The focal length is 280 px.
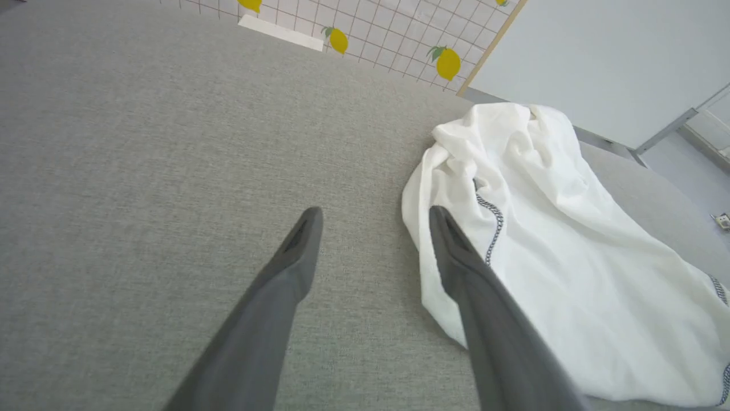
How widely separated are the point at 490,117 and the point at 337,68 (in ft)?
0.588

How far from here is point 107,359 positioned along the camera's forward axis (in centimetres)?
11.8

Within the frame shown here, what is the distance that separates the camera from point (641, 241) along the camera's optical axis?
0.267 metres

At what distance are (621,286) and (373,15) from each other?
0.789 m

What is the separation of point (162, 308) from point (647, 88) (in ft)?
5.564

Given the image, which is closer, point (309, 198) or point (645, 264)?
point (309, 198)

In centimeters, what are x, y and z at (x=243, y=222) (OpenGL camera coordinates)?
(-7.4, -1.7, -17.2)

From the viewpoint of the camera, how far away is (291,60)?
304mm

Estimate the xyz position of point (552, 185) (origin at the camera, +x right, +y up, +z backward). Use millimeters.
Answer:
(177, 9, -259)

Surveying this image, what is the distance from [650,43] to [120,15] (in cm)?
152.7

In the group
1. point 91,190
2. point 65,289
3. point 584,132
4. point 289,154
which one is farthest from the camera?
point 584,132

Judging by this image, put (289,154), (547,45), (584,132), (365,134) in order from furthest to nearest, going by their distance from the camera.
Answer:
1. (584,132)
2. (547,45)
3. (365,134)
4. (289,154)

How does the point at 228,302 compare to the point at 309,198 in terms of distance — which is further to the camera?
the point at 309,198

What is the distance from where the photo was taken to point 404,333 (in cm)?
16.7

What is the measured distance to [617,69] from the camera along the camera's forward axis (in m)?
1.050

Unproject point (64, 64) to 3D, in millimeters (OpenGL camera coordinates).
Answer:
(-240, 105, -210)

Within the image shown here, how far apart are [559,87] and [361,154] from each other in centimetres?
125.6

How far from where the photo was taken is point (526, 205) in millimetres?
260

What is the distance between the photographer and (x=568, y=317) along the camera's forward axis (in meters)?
0.206

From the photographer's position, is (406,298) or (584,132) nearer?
(406,298)

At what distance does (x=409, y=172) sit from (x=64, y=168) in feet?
0.784

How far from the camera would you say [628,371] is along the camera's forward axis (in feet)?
0.630

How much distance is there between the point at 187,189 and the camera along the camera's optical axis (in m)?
0.174
